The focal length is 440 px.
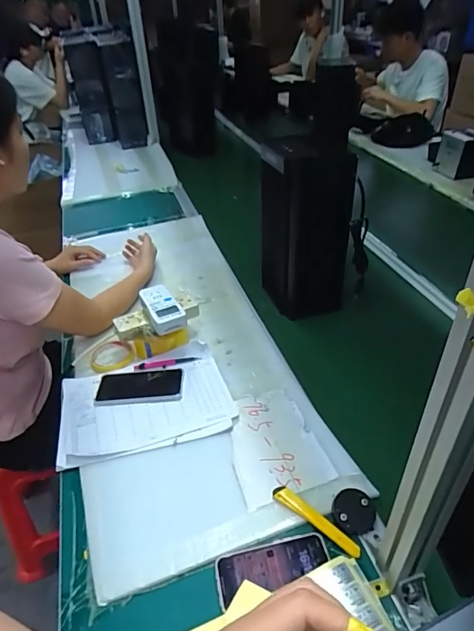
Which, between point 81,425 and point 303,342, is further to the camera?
point 303,342

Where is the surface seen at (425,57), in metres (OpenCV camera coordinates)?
(0.868, -1.182, 2.054)

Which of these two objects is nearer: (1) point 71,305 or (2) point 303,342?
(1) point 71,305

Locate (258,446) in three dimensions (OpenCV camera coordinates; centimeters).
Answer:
(3.5, 21.6, 71.7)

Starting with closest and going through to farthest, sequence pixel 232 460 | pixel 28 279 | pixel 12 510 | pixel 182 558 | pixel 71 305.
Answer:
pixel 182 558 < pixel 232 460 < pixel 28 279 < pixel 71 305 < pixel 12 510

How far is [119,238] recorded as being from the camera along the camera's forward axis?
53.12 inches

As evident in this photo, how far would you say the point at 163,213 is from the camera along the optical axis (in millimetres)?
1645

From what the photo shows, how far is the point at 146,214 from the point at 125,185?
0.934ft

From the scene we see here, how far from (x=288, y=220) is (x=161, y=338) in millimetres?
426

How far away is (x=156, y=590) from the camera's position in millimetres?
561

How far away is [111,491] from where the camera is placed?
681 millimetres

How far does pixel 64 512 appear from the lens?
2.194ft

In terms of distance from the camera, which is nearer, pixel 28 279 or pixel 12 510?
pixel 28 279

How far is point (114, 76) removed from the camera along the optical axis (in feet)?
7.343

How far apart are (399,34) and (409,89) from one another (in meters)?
0.251

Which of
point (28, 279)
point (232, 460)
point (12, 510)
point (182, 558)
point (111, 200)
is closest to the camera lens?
point (182, 558)

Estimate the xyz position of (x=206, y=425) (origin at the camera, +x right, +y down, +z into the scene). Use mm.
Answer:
(-53, 192, 760)

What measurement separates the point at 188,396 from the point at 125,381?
17.7cm

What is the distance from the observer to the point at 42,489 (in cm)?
152.3

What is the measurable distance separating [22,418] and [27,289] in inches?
11.17

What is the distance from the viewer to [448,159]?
1.606m

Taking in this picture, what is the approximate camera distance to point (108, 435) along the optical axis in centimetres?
76.1

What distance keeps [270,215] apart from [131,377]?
52.8 cm
